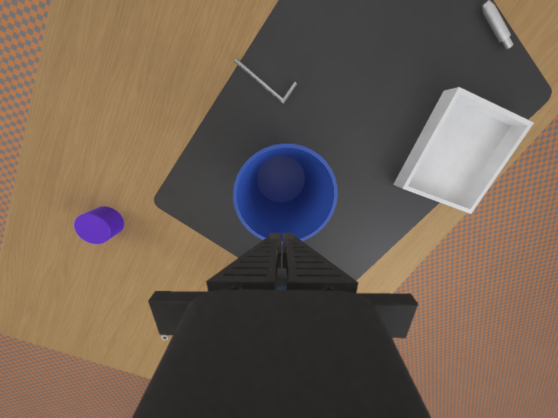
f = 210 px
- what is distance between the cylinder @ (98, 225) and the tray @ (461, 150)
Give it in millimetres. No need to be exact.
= 430
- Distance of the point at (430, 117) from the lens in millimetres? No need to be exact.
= 239
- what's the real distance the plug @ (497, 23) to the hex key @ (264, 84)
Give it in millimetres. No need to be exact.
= 234
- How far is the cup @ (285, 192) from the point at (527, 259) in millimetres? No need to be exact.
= 2152
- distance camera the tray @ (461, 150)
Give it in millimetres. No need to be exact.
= 251
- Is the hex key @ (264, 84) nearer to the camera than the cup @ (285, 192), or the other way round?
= hex key
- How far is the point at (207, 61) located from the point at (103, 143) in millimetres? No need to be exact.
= 146
